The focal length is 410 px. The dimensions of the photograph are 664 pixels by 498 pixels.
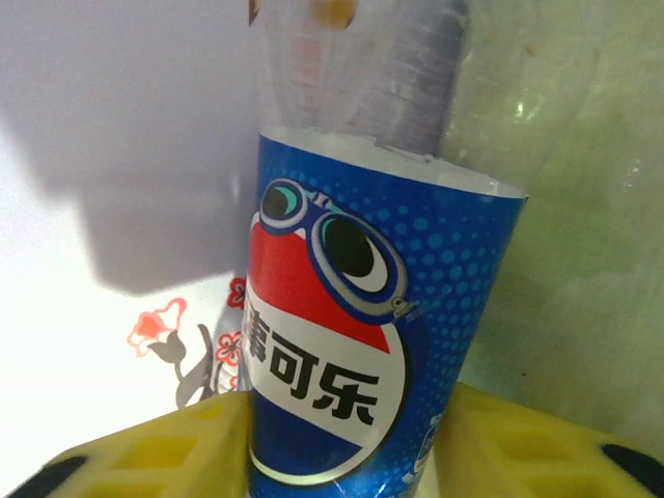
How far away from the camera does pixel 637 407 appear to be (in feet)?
0.238

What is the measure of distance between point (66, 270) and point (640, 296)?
12.5 centimetres

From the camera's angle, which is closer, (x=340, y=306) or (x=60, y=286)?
(x=340, y=306)

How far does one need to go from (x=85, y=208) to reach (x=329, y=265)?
6.9 cm

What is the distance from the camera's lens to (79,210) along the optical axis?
9.6cm

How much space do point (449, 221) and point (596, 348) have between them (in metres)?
0.046

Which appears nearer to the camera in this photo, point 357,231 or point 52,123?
point 357,231

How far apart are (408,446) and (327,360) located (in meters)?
0.024

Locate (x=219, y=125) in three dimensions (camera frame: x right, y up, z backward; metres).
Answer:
(-0.030, 0.032, -0.105)

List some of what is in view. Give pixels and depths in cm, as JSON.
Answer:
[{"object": "blue-label bottle", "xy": [363, 312], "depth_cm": 6.5}]

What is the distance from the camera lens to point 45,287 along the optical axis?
9.8 centimetres

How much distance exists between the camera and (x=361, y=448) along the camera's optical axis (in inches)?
2.86

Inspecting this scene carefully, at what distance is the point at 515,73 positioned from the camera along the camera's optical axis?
0.085m

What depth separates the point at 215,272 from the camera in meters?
0.117

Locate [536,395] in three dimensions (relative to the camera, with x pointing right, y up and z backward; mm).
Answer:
(45, -33, -90)

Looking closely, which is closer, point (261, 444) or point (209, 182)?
point (261, 444)

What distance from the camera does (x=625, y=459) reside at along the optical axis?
0.194 ft

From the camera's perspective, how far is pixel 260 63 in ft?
0.335
